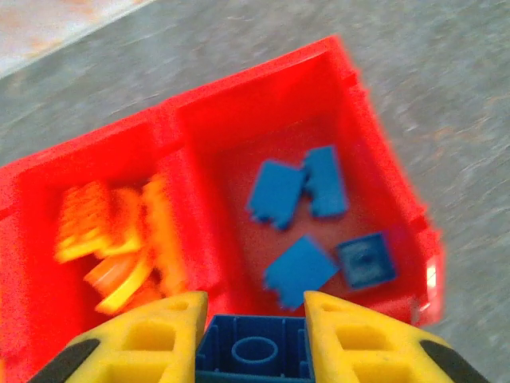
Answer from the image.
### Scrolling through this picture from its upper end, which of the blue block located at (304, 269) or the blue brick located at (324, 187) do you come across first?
The blue brick.

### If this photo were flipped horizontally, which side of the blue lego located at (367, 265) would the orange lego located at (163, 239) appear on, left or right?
Right.

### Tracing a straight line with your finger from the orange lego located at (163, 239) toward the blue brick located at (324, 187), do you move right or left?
Right.

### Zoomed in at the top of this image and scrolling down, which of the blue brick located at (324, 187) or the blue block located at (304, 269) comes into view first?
The blue brick.

